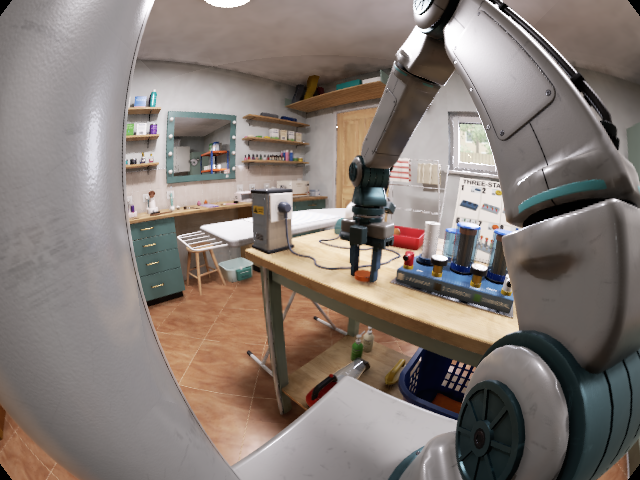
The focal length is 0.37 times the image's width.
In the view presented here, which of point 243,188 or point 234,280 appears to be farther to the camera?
point 243,188

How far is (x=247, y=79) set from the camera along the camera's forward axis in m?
2.399

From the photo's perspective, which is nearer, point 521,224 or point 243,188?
point 521,224

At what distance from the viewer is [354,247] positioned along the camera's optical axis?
521mm

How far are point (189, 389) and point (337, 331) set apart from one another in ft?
3.623

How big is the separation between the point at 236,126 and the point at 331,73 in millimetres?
1381

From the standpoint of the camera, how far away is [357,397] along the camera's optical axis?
266mm

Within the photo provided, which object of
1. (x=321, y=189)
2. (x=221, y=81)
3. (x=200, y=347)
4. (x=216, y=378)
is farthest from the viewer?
(x=321, y=189)

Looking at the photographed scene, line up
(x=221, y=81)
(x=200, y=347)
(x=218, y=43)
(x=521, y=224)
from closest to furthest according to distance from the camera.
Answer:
(x=521, y=224), (x=200, y=347), (x=218, y=43), (x=221, y=81)

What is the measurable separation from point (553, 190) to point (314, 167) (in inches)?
134.16

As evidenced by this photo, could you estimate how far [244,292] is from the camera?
2.216 m

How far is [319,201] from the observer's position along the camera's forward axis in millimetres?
3117

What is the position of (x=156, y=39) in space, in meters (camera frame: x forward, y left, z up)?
(1.185, 1.469, 1.801)

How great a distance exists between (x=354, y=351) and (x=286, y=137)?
271.5 centimetres

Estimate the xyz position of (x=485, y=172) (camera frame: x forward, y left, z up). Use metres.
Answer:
(1.873, -1.646, 0.671)

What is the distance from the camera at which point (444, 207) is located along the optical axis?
7.165 ft

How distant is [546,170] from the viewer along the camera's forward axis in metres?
0.071

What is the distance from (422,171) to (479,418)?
2426mm

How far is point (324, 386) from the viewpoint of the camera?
0.766 m

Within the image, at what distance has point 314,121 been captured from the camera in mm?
3138

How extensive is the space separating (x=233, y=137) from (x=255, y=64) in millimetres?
940

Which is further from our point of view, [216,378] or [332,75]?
[332,75]

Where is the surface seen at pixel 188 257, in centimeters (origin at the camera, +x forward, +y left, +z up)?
(217.2, 136.1, -18.1)
